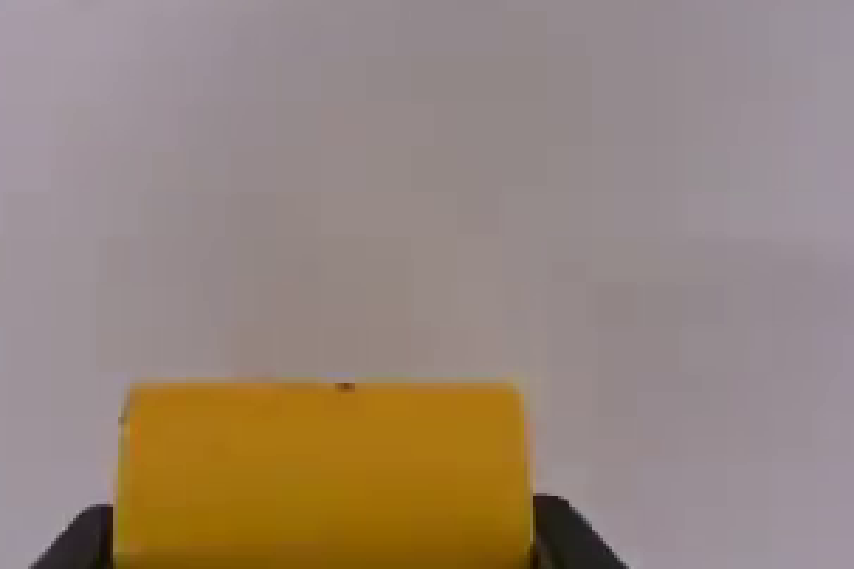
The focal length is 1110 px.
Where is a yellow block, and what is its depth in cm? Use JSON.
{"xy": [325, 542], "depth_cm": 8.3}
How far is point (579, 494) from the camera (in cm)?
15.0
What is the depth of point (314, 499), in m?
0.084
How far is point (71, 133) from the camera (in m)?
0.138
